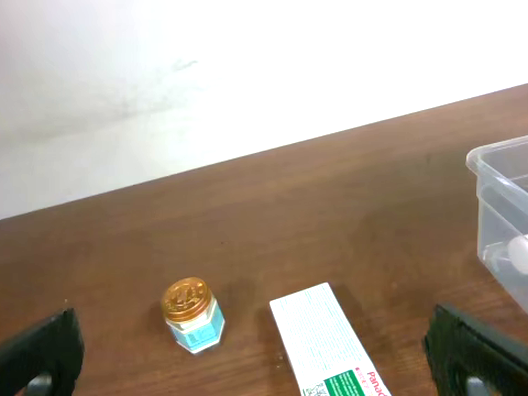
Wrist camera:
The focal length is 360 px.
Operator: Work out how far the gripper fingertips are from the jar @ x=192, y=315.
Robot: Approximately 19.5 cm.
